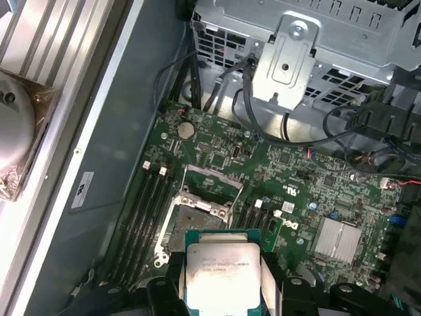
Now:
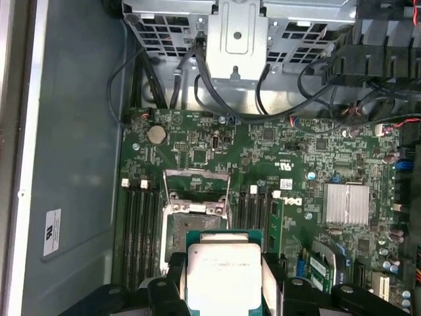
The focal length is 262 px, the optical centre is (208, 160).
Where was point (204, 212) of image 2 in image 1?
[209, 211]
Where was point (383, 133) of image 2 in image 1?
[387, 187]
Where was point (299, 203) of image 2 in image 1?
[295, 228]
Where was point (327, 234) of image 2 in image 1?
[312, 262]
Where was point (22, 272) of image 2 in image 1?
[59, 215]
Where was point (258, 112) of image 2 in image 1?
[281, 137]
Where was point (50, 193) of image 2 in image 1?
[91, 156]
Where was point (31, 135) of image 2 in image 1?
[98, 105]
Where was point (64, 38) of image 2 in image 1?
[141, 30]
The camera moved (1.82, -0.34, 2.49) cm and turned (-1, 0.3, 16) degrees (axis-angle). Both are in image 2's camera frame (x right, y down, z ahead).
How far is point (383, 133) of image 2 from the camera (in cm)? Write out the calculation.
In image 1: (387, 187)
Lens distortion: small
Without the rotation = (387, 187) rotated by (1, -0.3, -16) degrees = (385, 132)
Shift in x = 385 − 383 = 2 px, too small to triangulate
Depth ≈ 27.8 cm
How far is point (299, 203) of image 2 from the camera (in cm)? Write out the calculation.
In image 1: (295, 228)
Lens distortion: small
Without the rotation = (295, 228) rotated by (1, -0.3, -16) degrees = (308, 197)
Shift in x = 308 − 299 = 9 px, too small to triangulate
Depth ≈ 28.3 cm
